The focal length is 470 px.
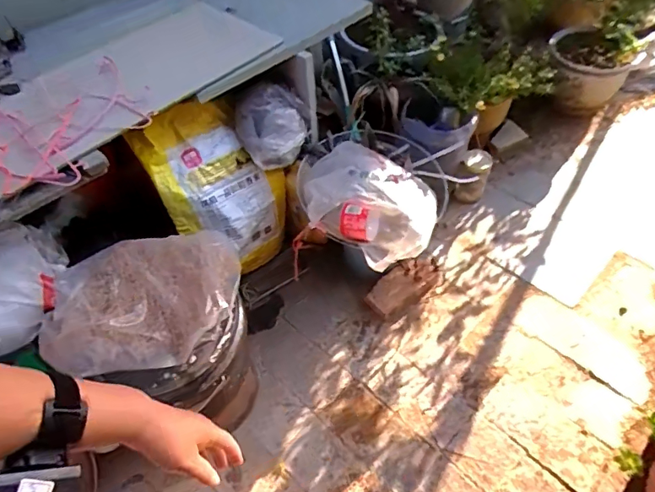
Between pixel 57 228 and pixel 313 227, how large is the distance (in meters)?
0.748

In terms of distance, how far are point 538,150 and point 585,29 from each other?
0.478m

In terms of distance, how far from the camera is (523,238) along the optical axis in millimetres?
1614

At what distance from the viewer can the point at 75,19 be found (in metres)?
1.272

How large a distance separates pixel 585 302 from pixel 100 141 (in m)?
1.430

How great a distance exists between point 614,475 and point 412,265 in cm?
72.8

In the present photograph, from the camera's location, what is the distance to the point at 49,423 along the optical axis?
14.39 inches

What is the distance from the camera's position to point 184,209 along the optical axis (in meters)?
1.294

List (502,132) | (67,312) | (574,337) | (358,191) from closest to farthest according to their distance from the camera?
(67,312) → (358,191) → (574,337) → (502,132)

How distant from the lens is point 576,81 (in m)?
1.804

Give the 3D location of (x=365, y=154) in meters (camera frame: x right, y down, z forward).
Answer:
(0.100, -0.239, 1.234)

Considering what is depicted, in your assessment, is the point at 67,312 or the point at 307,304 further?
the point at 307,304

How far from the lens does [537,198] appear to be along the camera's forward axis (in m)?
1.721

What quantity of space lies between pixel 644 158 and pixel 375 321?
4.191 feet

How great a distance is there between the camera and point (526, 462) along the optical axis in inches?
46.88

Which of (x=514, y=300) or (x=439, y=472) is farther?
(x=514, y=300)

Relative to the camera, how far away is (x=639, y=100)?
79.49 inches

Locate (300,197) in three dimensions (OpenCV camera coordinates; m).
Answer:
(-0.082, -0.149, 1.424)

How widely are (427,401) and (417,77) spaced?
3.453 feet

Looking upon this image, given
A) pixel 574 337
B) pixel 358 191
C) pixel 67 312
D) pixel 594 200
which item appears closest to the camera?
pixel 67 312

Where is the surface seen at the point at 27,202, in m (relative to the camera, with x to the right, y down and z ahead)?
(-0.654, -0.094, 1.002)

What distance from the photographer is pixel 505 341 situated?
54.89 inches

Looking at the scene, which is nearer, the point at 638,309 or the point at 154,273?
the point at 154,273
